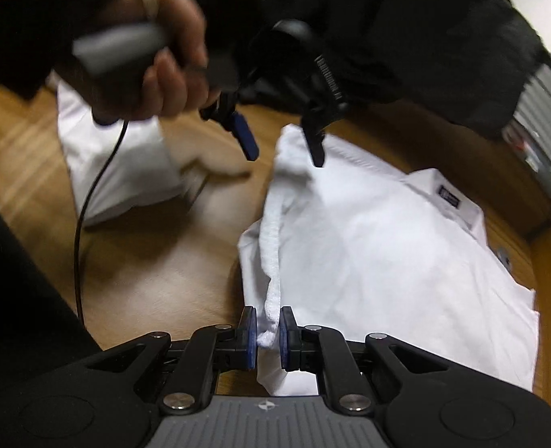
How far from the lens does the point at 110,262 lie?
226 mm

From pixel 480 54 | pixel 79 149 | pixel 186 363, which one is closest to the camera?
pixel 186 363

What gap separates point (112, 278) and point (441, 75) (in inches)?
20.73

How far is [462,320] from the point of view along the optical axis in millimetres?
305

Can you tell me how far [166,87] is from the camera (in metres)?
0.161

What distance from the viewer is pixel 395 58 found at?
41.6 cm

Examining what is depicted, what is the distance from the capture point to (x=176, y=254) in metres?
0.254

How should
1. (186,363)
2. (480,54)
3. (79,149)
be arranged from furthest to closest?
(480,54) > (79,149) > (186,363)

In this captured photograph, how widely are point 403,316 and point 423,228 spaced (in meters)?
0.132

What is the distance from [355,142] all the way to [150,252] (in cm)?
33.9

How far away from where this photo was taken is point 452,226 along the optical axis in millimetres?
387

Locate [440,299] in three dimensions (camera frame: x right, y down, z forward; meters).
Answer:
(0.198, 0.087, 0.310)

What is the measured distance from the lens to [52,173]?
0.232 meters

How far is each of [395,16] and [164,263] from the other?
48.3cm

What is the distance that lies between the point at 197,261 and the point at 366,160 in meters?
0.261

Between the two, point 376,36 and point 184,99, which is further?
point 376,36

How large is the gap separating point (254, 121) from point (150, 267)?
0.238 metres

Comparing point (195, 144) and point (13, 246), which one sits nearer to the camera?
point (13, 246)

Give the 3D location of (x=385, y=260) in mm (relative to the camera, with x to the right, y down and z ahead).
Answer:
(121, 39, 312)

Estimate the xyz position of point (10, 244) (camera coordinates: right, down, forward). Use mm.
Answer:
(-230, 14, 184)

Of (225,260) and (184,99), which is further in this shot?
(225,260)

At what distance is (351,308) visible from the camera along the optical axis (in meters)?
0.269

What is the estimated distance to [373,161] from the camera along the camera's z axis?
1.279 ft
